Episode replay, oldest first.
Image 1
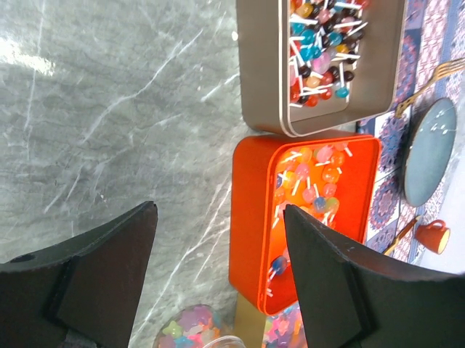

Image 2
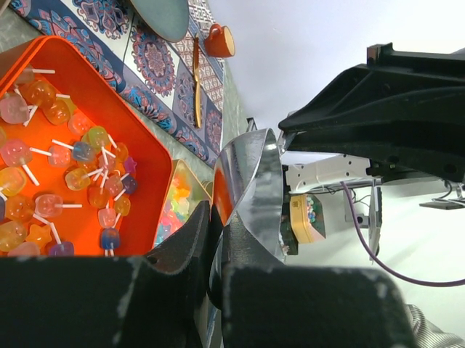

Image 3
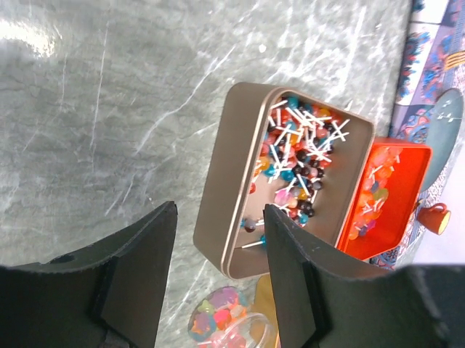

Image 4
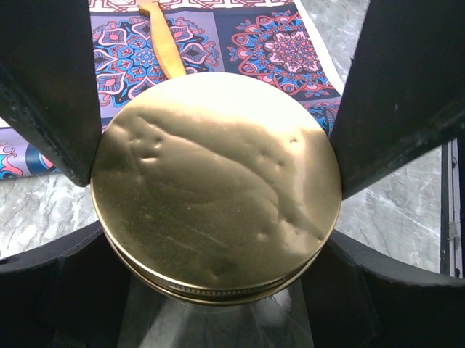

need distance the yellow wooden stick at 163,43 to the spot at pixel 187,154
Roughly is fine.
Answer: 16 cm
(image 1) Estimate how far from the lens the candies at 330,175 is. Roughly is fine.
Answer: 38 cm
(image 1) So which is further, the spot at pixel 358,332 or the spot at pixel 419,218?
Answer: The spot at pixel 419,218
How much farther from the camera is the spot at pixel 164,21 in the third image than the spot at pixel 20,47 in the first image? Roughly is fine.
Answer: 4 cm
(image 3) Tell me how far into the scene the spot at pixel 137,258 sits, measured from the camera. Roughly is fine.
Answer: 9 cm
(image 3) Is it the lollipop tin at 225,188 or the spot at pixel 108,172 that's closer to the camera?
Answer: The spot at pixel 108,172
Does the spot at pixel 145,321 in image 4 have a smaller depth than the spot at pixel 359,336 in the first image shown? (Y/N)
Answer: N
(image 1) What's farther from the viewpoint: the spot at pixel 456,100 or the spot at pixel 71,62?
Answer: The spot at pixel 456,100
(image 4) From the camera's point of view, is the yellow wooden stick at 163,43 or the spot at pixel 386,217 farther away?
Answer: The yellow wooden stick at 163,43
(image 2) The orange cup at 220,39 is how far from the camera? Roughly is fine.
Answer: 61 cm
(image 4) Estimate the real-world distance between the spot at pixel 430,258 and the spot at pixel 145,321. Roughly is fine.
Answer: 15 cm
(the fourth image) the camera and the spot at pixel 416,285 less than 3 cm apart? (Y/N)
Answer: N
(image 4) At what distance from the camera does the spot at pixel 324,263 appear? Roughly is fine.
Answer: 10 cm
